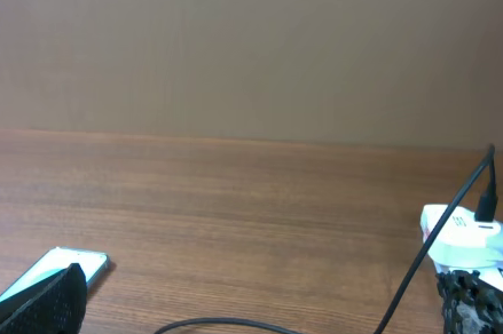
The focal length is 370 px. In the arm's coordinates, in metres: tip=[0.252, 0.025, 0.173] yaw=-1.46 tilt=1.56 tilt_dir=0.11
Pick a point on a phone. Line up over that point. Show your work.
Phone: at (59, 256)
Spot straight below the gripper: below the picture
Offset right in the picture ≈ -0.208 m
Offset up in the picture ≈ 0.214 m
Picture right, in the arm's axes = (cos(yaw), sin(yaw)) = (cos(-1.46), sin(-1.46)) = (0.111, -0.994)
Picture up, in the arm's axes = (-sin(yaw), cos(yaw)) = (0.994, 0.111)
Move = offset right × picture right + offset up × picture up = -0.208 × (0.111, -0.994) + 0.214 × (0.994, 0.111) = (0.190, 0.231) m
New position = tip + move = (0.252, 0.025) + (0.190, 0.231) = (0.442, 0.256) m
Length of the move = √(0.190² + 0.231²) = 0.299 m
Lined up before the move (within 0.02 m)? 0.299 ≥ 0.02, so no
